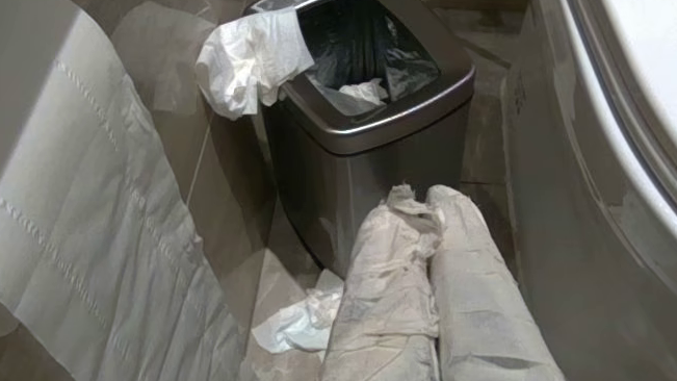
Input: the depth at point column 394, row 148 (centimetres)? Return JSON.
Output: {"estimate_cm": 64.0}
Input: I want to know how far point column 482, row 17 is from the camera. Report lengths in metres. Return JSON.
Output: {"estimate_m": 1.161}
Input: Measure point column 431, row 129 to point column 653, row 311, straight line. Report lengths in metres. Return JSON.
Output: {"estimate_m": 0.268}
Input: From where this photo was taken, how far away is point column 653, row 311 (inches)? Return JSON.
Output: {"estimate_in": 18.4}
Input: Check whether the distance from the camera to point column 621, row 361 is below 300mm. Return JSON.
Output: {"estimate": false}
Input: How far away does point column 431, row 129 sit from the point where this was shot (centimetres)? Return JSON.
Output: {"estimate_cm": 65.0}
